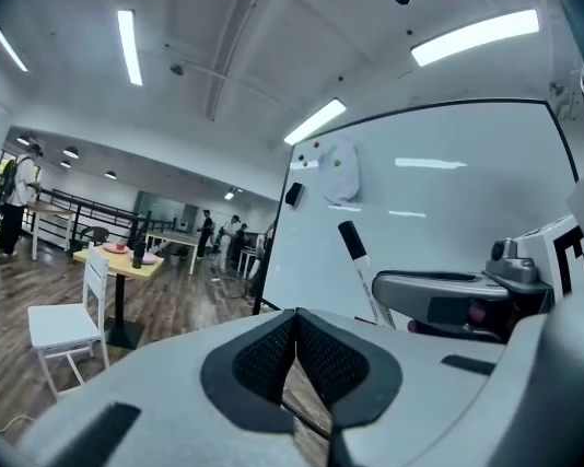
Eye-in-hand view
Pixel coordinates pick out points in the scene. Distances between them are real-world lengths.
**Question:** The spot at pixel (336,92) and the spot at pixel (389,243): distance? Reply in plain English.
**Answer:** Around 2.494 metres.

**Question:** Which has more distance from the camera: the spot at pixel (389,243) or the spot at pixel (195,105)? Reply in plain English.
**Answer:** The spot at pixel (195,105) is more distant.

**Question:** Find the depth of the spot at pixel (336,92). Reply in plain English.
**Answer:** Somewhere near 1.873 metres.

